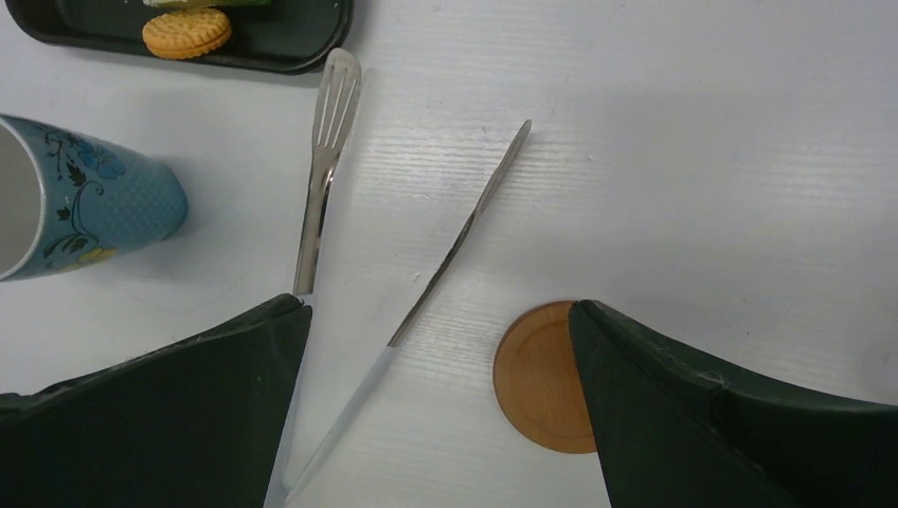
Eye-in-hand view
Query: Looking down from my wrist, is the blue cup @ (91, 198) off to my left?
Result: Yes
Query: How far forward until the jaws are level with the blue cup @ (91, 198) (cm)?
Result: 8.2 cm
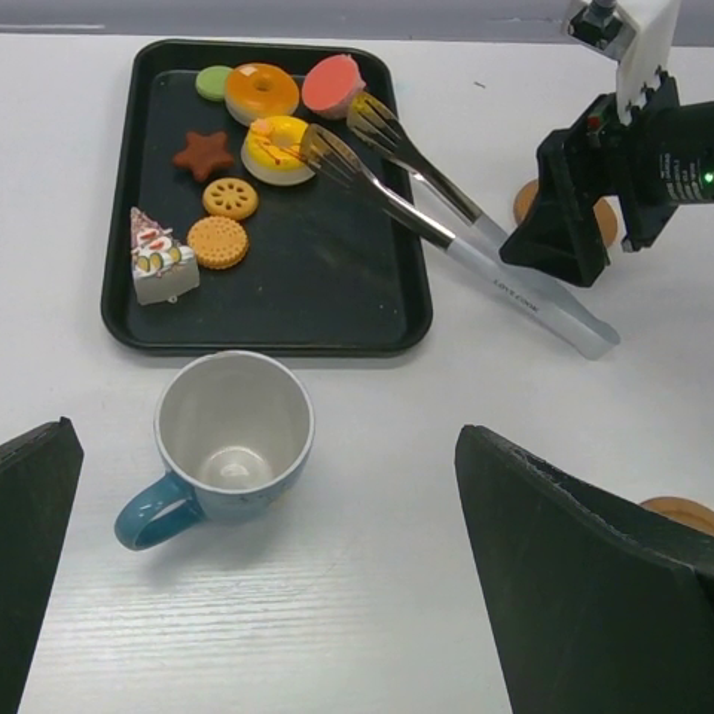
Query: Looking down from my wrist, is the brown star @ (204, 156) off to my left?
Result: Yes
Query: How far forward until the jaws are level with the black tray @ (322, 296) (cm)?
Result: 27.4 cm
